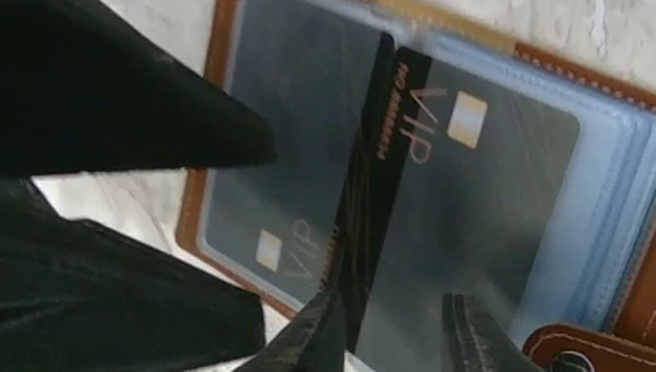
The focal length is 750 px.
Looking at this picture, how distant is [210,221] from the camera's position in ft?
0.821

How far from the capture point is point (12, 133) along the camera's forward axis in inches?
7.84

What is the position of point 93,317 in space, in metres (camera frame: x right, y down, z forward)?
(-0.044, 0.025, 0.147)

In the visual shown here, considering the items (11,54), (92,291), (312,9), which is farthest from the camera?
(312,9)

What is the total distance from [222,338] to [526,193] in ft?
0.238

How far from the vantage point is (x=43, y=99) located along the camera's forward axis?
0.193m

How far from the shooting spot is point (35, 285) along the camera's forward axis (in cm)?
14.0

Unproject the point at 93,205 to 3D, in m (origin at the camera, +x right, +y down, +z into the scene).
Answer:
(-0.095, 0.009, 0.323)

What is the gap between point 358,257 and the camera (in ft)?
0.667

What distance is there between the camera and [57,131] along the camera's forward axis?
19.9 centimetres

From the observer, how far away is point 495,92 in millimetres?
168

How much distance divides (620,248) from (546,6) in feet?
0.193

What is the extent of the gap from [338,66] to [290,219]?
0.162 feet

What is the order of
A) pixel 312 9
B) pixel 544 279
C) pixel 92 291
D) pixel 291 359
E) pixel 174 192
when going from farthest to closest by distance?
pixel 174 192 → pixel 312 9 → pixel 544 279 → pixel 92 291 → pixel 291 359

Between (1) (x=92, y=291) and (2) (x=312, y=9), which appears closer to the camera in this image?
(1) (x=92, y=291)

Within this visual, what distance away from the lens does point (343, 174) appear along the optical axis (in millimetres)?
208

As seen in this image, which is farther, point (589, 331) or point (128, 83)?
point (128, 83)

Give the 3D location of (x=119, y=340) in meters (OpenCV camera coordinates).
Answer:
(-0.040, 0.030, 0.151)

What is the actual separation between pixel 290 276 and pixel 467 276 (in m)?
0.069

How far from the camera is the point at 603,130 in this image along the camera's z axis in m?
0.153

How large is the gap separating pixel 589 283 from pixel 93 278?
0.101 meters

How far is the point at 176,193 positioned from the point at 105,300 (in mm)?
139

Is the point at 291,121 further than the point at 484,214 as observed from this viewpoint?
Yes
